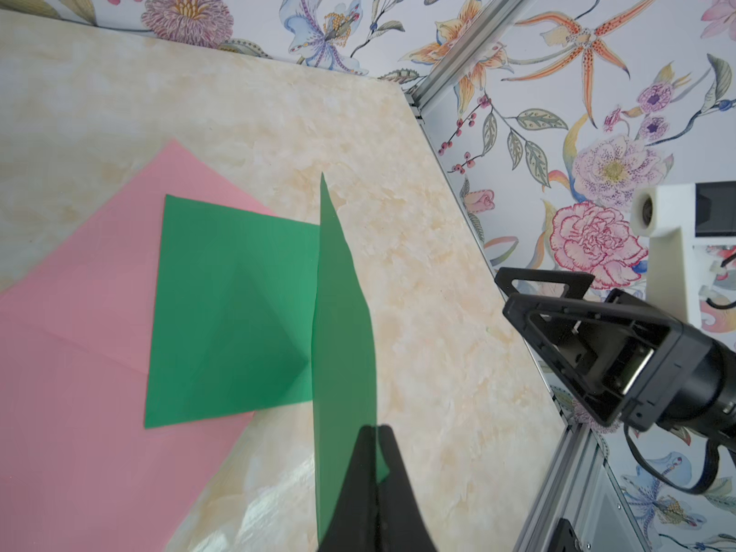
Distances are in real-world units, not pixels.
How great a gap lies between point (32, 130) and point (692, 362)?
1.545 feet

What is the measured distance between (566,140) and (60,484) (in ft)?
2.372

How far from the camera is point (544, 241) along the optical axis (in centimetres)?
59.3

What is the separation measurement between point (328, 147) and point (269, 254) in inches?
7.56

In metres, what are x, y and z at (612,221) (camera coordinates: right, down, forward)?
(0.417, -0.087, 0.512)

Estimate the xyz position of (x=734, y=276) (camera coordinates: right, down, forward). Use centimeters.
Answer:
(52.9, 0.1, 42.8)

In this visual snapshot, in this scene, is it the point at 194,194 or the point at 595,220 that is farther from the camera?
the point at 595,220

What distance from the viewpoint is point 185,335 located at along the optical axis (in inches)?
10.66

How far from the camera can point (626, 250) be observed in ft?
1.665

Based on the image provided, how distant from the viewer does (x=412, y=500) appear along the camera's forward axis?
6.7 centimetres

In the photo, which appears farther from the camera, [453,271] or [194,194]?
[453,271]

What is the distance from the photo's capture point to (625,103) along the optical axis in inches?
18.13

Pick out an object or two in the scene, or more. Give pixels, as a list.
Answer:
- green paper (341, 334)

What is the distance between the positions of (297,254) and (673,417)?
0.338m

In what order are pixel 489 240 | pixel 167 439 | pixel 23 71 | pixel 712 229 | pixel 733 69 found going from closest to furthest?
pixel 712 229, pixel 167 439, pixel 23 71, pixel 733 69, pixel 489 240

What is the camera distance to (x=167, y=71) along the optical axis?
341mm

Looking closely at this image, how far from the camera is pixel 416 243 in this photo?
0.492 m

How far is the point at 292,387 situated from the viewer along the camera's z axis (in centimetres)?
31.0
